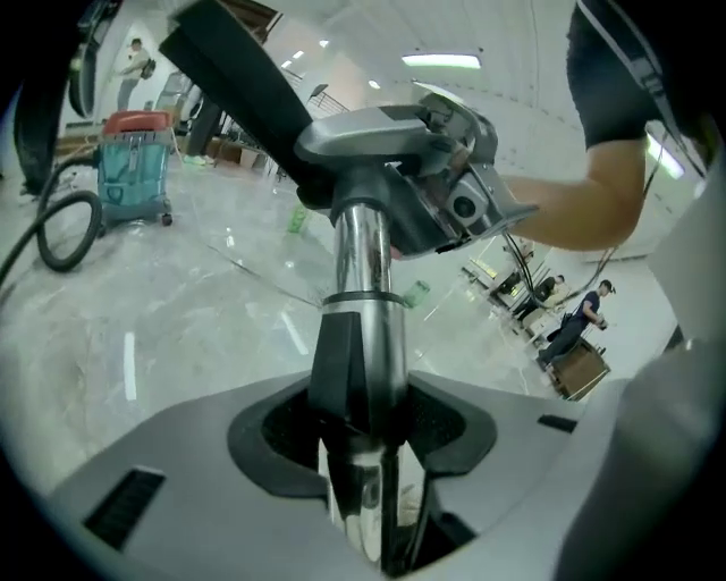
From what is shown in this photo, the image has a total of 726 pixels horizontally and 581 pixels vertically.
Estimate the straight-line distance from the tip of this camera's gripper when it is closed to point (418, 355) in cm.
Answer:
63.7

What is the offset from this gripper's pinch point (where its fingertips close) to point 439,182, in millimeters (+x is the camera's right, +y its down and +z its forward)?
(61, -149, 21)

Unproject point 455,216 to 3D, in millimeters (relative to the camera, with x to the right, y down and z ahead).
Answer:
(79, -62, 129)

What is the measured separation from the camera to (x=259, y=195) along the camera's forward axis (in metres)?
1.207

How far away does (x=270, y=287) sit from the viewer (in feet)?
1.775

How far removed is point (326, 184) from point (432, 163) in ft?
0.281

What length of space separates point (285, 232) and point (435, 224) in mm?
963

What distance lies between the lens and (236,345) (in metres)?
0.341

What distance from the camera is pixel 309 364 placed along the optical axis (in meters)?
0.408

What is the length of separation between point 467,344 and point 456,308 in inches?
21.14

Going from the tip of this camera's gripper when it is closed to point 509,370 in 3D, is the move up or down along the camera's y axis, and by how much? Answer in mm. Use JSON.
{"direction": "down", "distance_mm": 592}

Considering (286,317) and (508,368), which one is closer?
(286,317)

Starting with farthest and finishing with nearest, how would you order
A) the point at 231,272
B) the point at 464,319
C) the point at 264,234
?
the point at 464,319, the point at 264,234, the point at 231,272

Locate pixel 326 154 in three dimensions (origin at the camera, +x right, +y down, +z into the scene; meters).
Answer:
(-0.020, -0.077, 0.083)

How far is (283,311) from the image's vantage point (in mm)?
497

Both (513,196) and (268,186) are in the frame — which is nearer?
(513,196)

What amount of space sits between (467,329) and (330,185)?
144.7 centimetres

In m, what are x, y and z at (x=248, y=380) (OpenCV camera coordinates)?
(-0.238, 0.193, 0.301)

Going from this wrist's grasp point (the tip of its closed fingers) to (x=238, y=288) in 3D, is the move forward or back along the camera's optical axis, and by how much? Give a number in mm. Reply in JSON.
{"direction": "forward", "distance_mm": 353}

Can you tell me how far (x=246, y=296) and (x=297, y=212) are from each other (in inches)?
25.12

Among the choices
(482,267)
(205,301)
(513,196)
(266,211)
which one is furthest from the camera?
(482,267)

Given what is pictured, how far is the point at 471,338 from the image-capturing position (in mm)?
1106

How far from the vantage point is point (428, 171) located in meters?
0.122

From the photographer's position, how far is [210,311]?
358mm

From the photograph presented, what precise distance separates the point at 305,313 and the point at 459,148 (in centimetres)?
54.1

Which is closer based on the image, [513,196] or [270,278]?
[513,196]

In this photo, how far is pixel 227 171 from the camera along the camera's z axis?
1.395 meters
